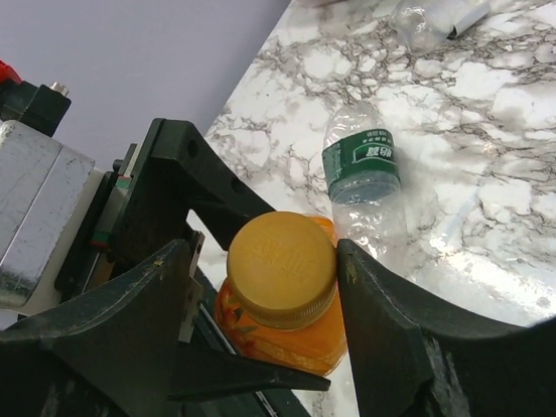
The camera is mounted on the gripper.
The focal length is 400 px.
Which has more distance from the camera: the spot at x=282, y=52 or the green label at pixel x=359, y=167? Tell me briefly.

The spot at x=282, y=52 is deeper.

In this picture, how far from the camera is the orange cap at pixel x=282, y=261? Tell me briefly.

That's 139 millimetres.

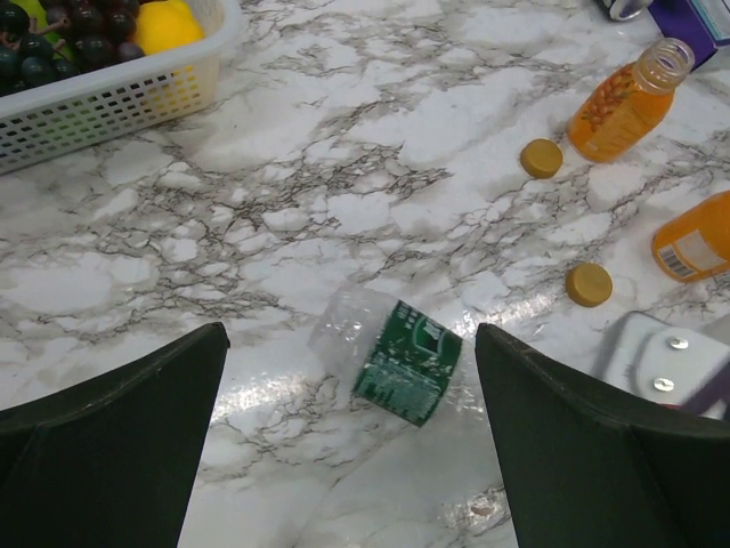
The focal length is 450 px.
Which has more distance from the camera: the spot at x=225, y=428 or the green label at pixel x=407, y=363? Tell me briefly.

The spot at x=225, y=428 is deeper.

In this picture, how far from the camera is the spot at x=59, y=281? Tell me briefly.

That's 358 millimetres.

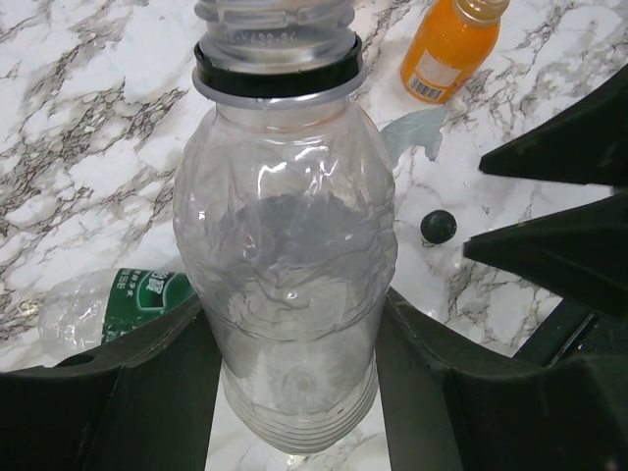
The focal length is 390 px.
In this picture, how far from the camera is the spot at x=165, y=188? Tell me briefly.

That's 331 millimetres.

